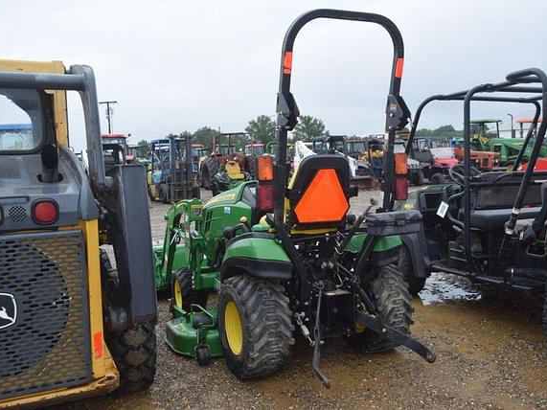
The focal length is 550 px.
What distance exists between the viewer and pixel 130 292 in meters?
3.16

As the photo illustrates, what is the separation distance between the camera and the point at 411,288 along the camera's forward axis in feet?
20.5

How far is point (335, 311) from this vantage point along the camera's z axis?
3.94m

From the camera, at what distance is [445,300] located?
6.22 meters

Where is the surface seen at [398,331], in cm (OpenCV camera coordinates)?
(85, 86, 373)

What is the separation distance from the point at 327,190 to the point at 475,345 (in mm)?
2029

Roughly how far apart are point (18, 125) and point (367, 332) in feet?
9.76

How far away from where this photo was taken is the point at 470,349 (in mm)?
4640

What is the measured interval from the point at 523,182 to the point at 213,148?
19.3 m

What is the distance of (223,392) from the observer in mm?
3873

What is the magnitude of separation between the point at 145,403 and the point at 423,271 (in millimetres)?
3335

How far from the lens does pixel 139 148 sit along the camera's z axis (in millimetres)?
27148

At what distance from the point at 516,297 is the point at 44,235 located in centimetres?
518

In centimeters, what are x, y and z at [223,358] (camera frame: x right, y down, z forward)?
(-40, 124, 444)

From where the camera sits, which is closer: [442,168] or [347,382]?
[347,382]

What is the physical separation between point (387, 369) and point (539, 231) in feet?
5.74

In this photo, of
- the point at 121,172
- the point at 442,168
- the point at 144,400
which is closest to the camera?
the point at 121,172

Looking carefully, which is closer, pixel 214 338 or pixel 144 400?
pixel 144 400

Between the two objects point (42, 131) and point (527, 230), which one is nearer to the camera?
point (42, 131)

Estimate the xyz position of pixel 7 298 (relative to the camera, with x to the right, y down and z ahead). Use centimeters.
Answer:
(-135, 47, 280)

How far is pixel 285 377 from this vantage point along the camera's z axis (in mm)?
4065

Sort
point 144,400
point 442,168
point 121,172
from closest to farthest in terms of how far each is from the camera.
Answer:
point 121,172, point 144,400, point 442,168

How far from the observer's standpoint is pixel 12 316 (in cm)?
282
